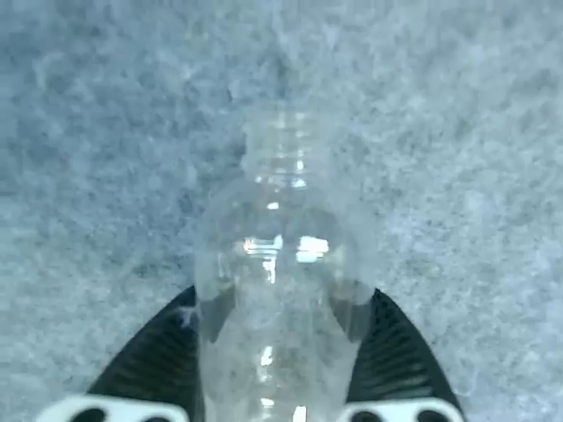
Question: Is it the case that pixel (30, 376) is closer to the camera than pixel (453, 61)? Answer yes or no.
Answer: No.

